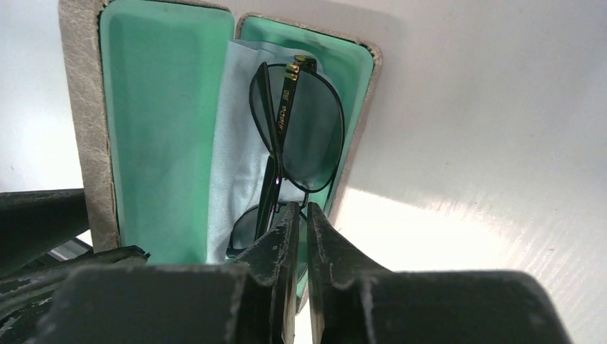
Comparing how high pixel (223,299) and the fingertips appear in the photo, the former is lower.
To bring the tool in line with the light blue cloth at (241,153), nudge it left.
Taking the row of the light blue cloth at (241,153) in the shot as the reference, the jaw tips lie below it.
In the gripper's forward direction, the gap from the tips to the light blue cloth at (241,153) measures 2.6 cm.
